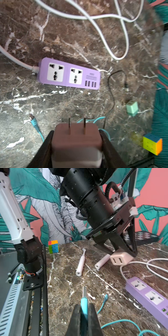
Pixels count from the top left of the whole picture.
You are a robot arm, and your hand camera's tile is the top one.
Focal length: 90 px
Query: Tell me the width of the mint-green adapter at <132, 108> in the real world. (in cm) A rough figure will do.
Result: 5 centimetres wide.
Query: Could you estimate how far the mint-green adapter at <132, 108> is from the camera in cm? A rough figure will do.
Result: Somewhere near 36 centimetres.
